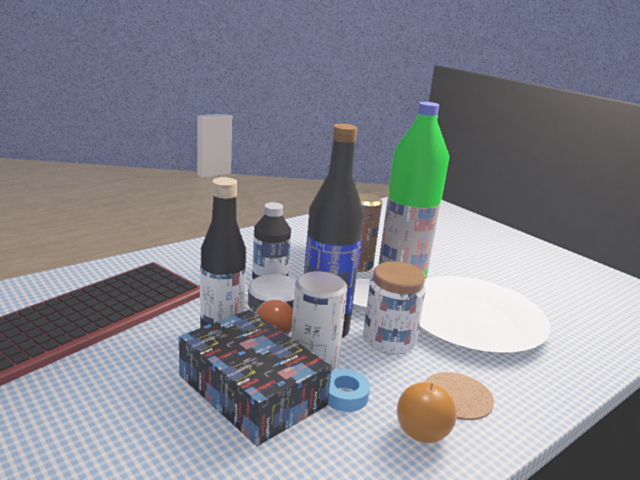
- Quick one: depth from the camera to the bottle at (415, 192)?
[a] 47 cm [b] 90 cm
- [b]
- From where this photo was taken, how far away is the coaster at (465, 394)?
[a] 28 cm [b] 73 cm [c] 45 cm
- [b]
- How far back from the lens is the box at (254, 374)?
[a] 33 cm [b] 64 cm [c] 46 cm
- [b]
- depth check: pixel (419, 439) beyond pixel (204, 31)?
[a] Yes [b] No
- [b]
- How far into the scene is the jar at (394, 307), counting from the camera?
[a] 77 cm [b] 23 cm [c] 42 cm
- [a]
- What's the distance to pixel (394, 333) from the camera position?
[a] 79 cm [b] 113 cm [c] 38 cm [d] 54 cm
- [a]
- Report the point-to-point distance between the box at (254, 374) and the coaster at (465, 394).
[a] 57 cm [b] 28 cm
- [b]
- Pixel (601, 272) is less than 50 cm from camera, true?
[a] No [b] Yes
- [a]
